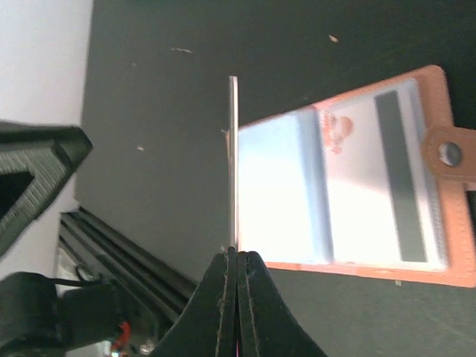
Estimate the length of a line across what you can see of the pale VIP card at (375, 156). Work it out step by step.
Physical size ≈ 9.2 cm
Edge pixels: (367, 93), (390, 266)
Apparent size = √((390 − 367)² + (266 − 93)²) = 175 px
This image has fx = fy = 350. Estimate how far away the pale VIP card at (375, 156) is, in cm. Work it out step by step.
Depth = focal length × physical size / apparent size = 350 × 9.2 / 175 = 18.4 cm
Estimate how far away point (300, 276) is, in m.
0.23
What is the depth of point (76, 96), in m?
0.66
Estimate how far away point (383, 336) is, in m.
0.18
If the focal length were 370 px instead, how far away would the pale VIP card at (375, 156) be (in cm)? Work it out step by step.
Depth = focal length × physical size / apparent size = 370 × 9.2 / 175 = 19.5 cm
